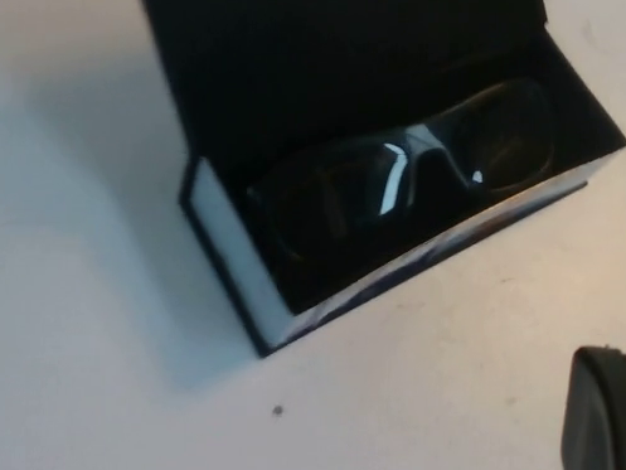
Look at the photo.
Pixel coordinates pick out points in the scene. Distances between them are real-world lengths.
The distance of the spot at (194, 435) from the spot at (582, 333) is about 5.6 inches.
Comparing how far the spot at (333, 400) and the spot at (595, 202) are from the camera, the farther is the spot at (595, 202).
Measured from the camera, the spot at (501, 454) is 9.7 inches away.
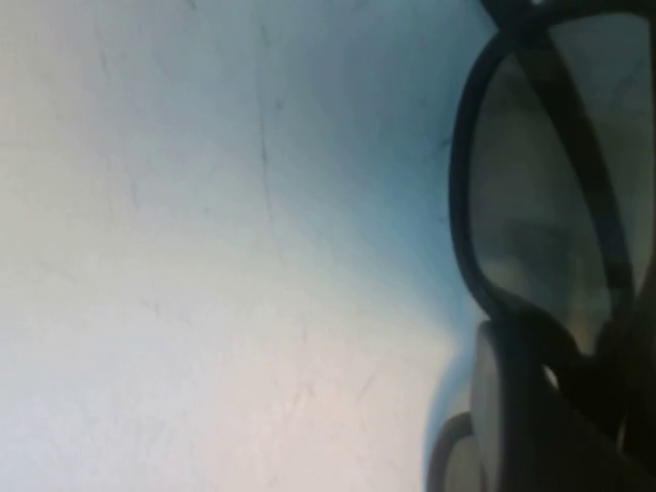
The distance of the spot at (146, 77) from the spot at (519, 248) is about 3.1 inches.
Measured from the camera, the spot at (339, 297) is 5.1 inches away.
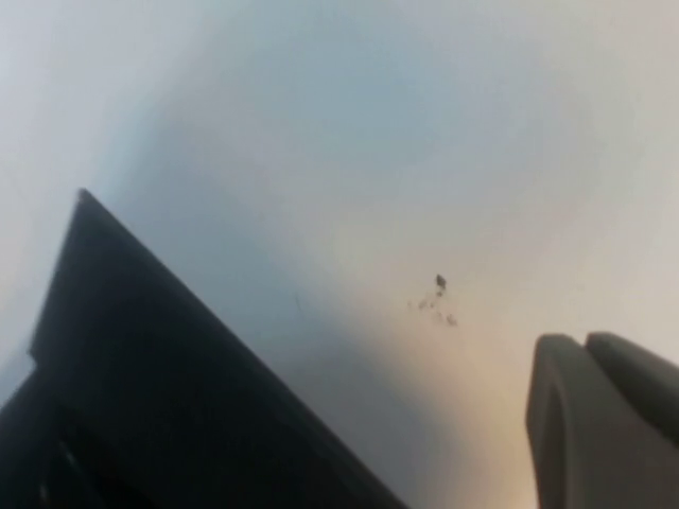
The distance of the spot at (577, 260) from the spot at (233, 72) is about 5.4 inches.
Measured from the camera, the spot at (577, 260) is 8.1 inches away.
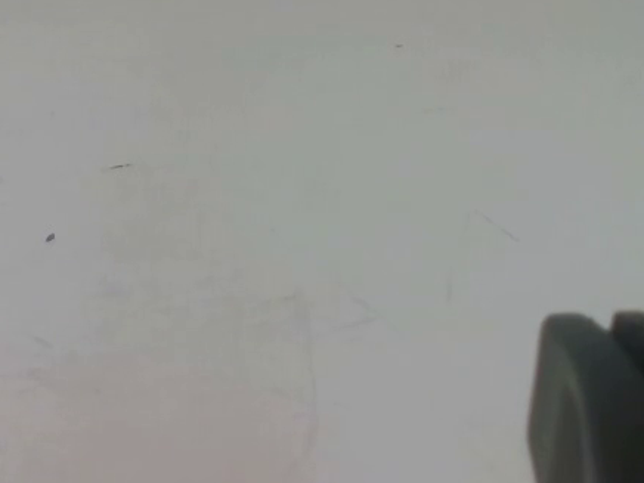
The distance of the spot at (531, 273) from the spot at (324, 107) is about 5.1 inches.
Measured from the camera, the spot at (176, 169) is 14.6 inches away.
